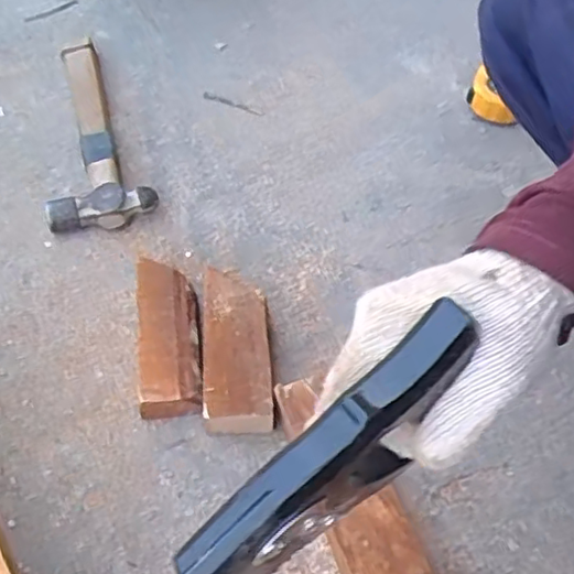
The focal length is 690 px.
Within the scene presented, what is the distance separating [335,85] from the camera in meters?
0.827

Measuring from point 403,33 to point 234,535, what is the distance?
2.466 ft

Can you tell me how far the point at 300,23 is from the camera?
0.891 m

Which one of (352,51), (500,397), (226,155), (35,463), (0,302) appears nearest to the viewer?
(500,397)

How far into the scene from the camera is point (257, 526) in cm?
30.3

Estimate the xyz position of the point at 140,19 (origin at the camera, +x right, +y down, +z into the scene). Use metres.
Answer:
(-0.190, -0.348, 0.885)

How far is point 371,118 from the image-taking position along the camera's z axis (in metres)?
0.795

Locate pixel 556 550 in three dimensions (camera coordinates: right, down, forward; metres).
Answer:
(0.202, 0.198, 0.538)

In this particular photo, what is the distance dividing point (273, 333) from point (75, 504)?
22.3 centimetres

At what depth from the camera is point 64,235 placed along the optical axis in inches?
26.65

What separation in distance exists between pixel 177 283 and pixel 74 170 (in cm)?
21.5

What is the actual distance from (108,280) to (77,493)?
0.674 feet

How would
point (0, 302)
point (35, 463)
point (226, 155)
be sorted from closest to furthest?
point (35, 463) → point (0, 302) → point (226, 155)

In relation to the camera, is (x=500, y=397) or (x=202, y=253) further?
(x=202, y=253)

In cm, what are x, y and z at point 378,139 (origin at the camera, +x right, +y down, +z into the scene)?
(10.1, -16.5, 78.2)

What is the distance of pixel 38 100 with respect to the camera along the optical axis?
802mm

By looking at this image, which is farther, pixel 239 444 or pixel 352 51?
pixel 352 51

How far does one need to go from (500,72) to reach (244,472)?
363 millimetres

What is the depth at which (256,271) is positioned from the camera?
26.45 inches

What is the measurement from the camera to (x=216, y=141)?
2.528 ft

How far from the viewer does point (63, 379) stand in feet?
1.961

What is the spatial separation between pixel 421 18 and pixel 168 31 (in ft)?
1.078

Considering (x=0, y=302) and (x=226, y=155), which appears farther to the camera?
(x=226, y=155)
